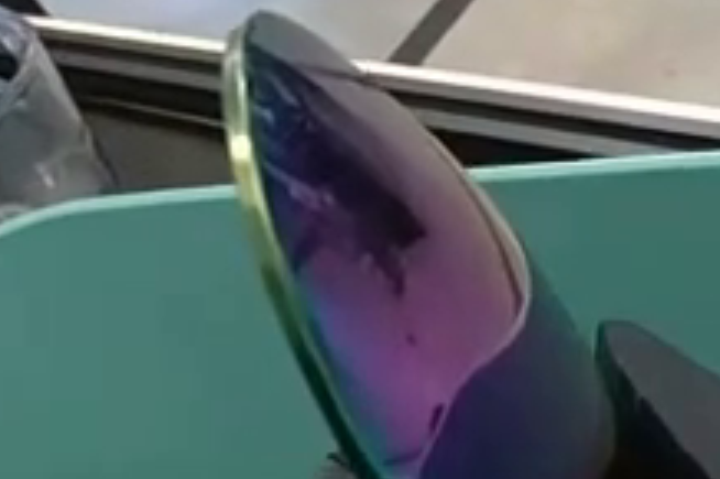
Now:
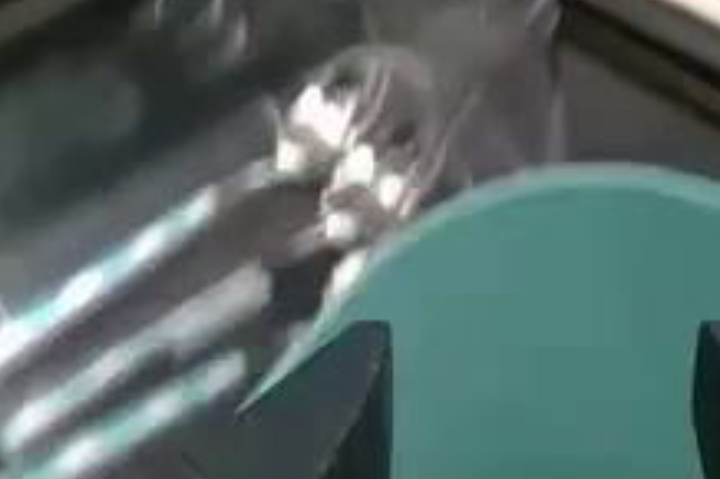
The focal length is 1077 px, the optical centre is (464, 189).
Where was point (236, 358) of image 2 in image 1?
out of view
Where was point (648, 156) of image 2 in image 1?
hidden
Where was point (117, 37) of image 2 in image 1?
out of view
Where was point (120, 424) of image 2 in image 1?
out of view
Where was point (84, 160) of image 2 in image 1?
out of view
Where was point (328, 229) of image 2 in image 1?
out of view
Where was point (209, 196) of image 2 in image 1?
out of view
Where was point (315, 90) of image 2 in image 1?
out of view
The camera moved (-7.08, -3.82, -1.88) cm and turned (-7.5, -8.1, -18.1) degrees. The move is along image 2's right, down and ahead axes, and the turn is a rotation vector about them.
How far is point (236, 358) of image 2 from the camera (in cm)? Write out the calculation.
Match in image 1: out of view, so can't triangulate
Estimated depth ≈ 35.4 cm
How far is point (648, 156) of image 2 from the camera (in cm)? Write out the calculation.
Match in image 1: hidden, so can't triangulate
Estimated depth ≈ 37.7 cm
